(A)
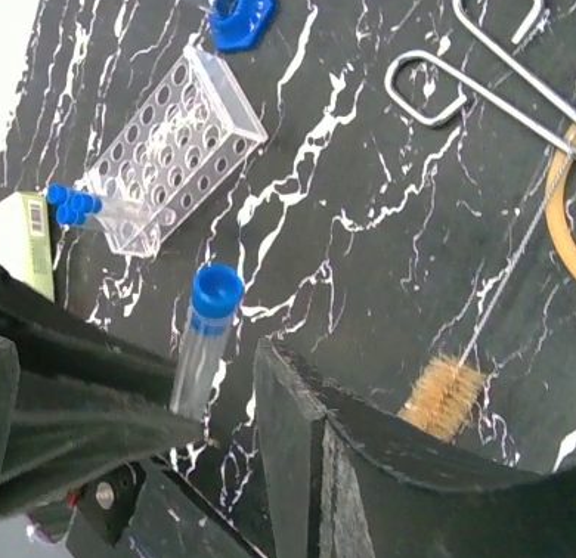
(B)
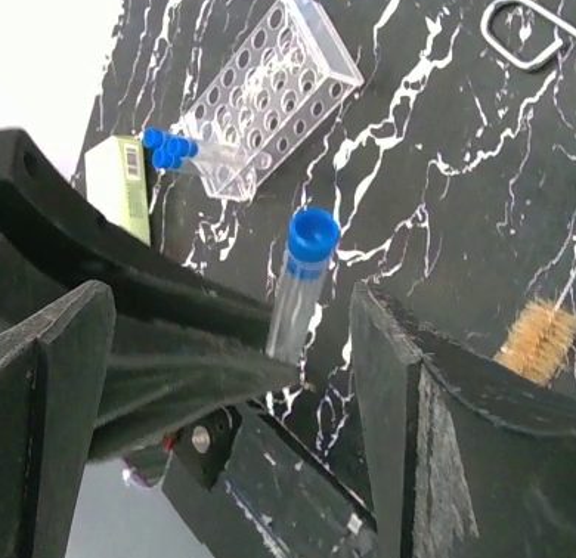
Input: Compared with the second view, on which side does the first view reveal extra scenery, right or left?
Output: Right.
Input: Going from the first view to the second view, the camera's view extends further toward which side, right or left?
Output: Left.
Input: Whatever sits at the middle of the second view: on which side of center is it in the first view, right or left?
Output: Left.
